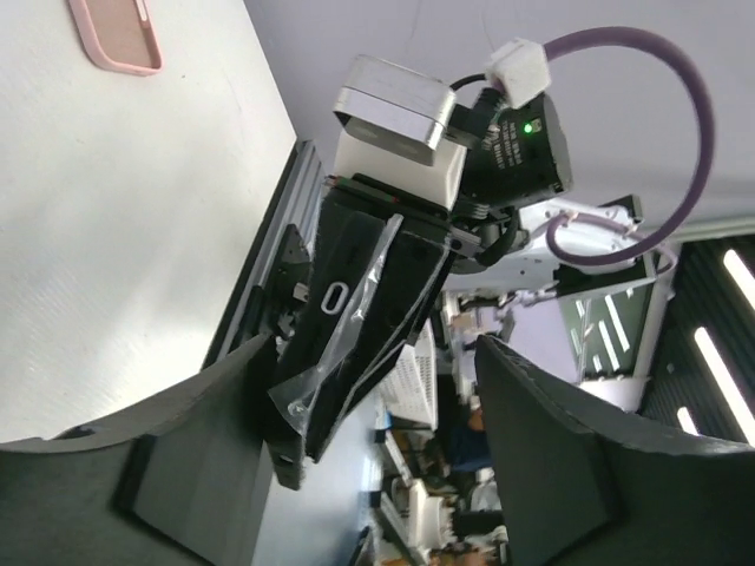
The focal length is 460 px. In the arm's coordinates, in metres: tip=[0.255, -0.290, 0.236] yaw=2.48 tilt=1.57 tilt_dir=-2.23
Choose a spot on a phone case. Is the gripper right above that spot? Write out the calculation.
Phone case: pixel (116, 32)
Spot straight below the gripper: left of the picture
Error right in the picture: about -0.027 m (measured parallel to the ground, though from here the point appears right of the landing spot)
Error up in the picture: about 0.293 m
Picture right, in the arm's axes = (cos(yaw), sin(yaw)) = (cos(2.48), sin(2.48)) = (-0.789, 0.614)
Picture up, in the arm's axes = (-sin(yaw), cos(yaw)) = (-0.614, -0.789)
Move = error right * picture right + error up * picture up = -0.027 * (-0.789, 0.614) + 0.293 * (-0.614, -0.789) = (-0.159, -0.248) m
New position = tip + move = (0.255, -0.290) + (-0.159, -0.248) = (0.096, -0.538) m
Distance to move = sqrt((-0.159)^2 + (-0.248)^2) = 0.295 m
Lined up (within 0.02 m)? 0.295 >= 0.02, so no
